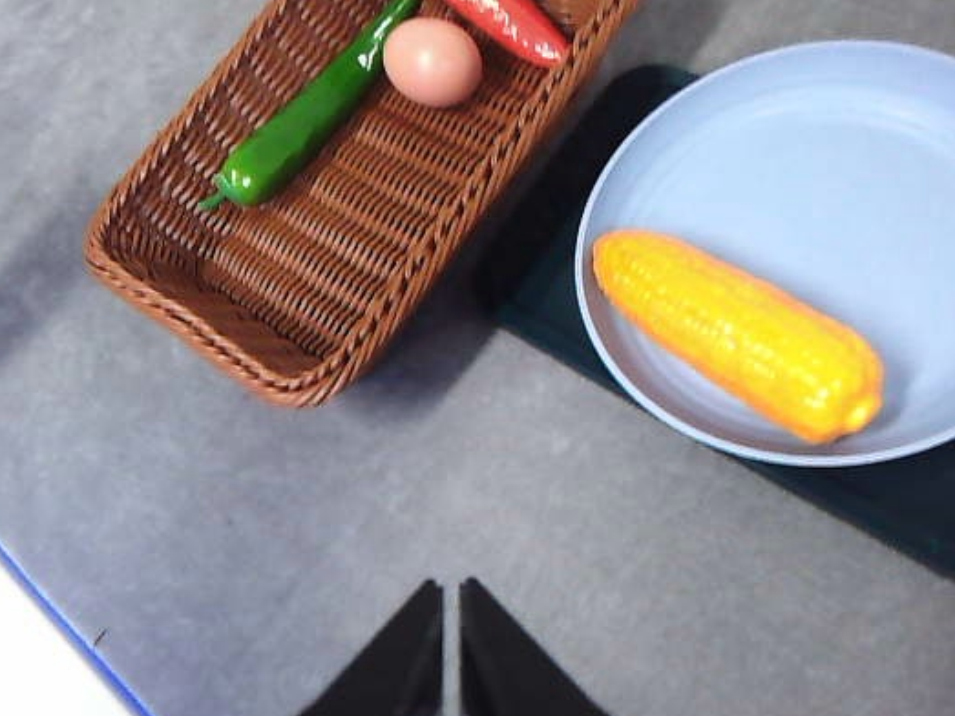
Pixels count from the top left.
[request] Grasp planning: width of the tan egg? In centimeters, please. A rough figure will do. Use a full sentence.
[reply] For the tan egg, the width is 5cm.
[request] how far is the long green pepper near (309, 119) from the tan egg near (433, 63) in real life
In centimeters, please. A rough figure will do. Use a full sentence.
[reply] The straight-line distance between the tan egg and the long green pepper is 8cm.
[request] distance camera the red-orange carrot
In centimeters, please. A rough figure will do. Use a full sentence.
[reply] The red-orange carrot is at a depth of 44cm.
